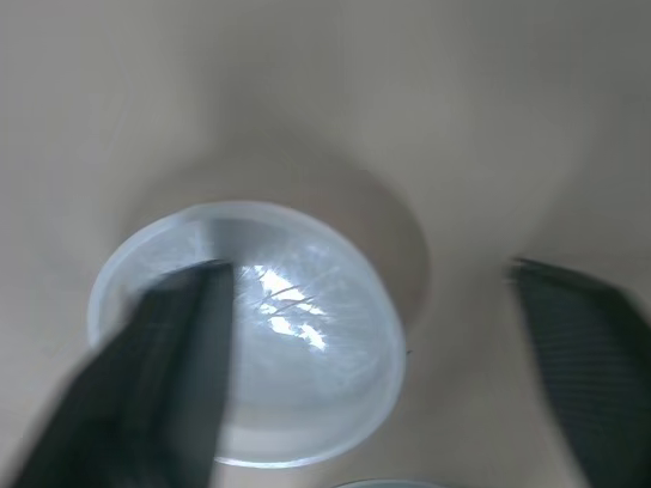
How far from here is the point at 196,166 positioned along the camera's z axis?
9.4 cm

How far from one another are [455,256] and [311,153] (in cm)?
3.7

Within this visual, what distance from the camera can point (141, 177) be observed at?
0.10 m

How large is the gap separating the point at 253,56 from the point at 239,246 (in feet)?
0.12

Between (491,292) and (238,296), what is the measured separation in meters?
0.05

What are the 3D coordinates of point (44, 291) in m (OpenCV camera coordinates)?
(-0.067, 0.011, 0.112)

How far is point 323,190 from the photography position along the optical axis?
0.09 meters

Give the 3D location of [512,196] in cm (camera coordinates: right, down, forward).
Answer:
(3.7, -0.9, 9.1)

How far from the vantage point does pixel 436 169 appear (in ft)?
0.29

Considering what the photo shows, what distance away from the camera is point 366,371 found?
108mm

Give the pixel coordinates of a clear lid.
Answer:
(293,342)

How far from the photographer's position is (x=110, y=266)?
0.335ft

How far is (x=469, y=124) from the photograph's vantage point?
0.276ft

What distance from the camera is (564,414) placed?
0.08 meters

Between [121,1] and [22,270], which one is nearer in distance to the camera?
[121,1]

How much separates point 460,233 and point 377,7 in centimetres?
4.6
